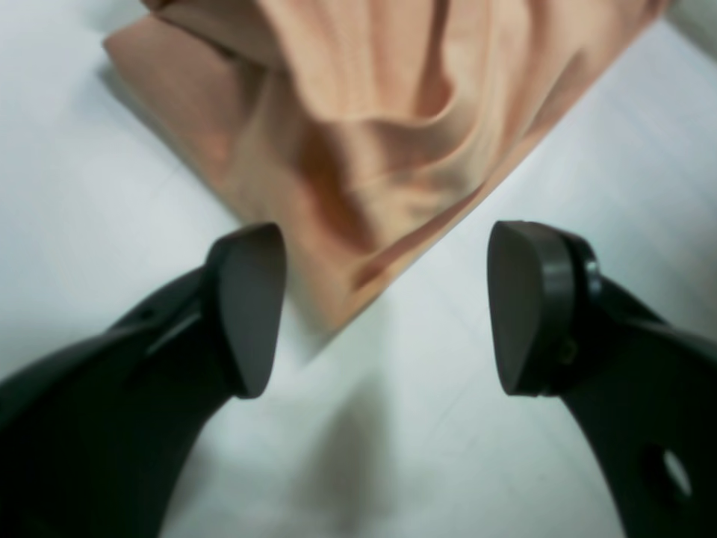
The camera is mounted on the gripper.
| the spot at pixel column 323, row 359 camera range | 7.2 inches |
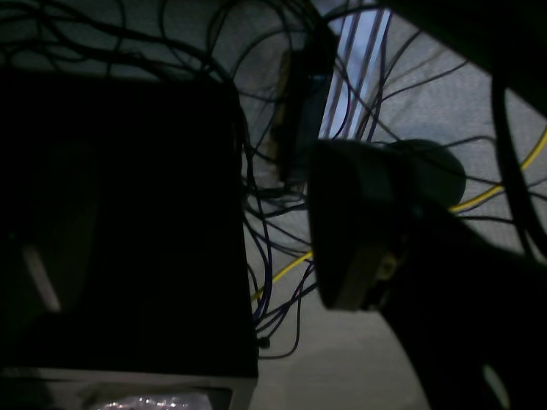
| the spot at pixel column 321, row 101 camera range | 26.1 inches |
